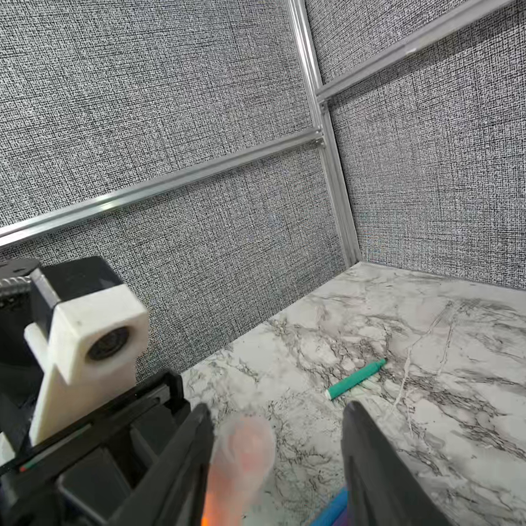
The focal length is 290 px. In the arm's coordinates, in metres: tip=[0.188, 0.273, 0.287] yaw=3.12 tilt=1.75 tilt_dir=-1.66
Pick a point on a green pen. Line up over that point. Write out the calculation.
Green pen: pixel (357, 378)
Where the gripper would land: below the picture
Gap right in the picture ≈ 0.043 m
Gap up in the picture ≈ 0.331 m
Picture right, in the arm's axes = (cos(yaw), sin(yaw)) = (cos(3.12), sin(3.12)) = (-1.000, 0.022)
Picture up, in the arm's axes = (-sin(yaw), cos(yaw)) = (-0.022, -1.000)
Move = gap right × picture right + gap up × picture up = 0.043 × (-1.000, 0.022) + 0.331 × (-0.022, -1.000) = (-0.050, -0.330) m
Goal = tip + move = (0.188, 0.273) + (-0.050, -0.330) = (0.138, -0.057) m
Distance to move = √((-0.050)² + (-0.330)²) = 0.334 m
Lined up before moving (within 0.02 m)? 0.334 ≥ 0.02, so no
